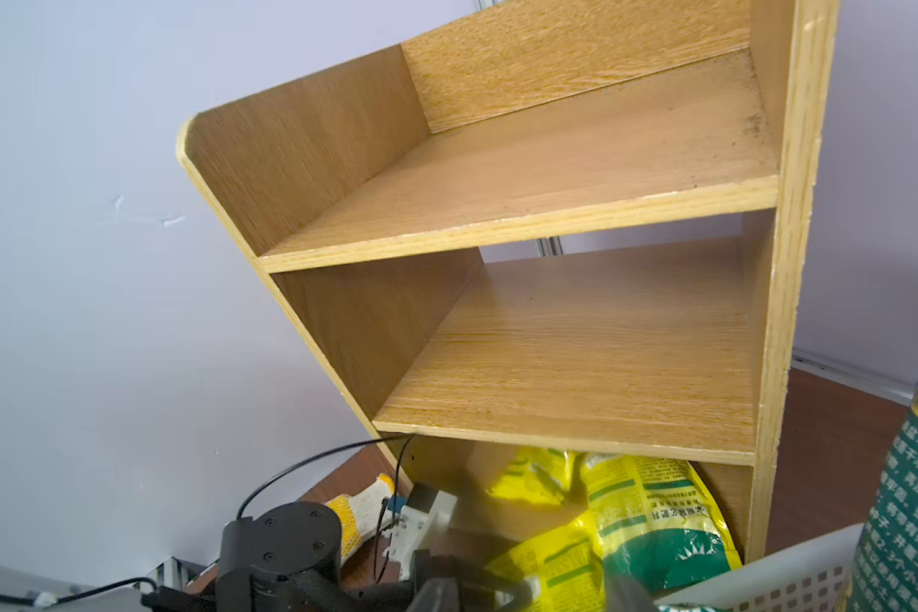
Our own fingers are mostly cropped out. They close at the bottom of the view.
How far are you from the white basket located at [769, 584]? Measure from the fingertips. [inches] Reply in plain English.
Distance is 9.5 inches.
To grab the yellow fertilizer bag located at [638, 505], do I steer left or right? Reply in plain English.
That's right.
How far in front of the end effector tip, along its axis, is the yellow fertilizer bag located at [638, 505]? [inches] Reply in plain English.
About 8.9 inches along the axis.
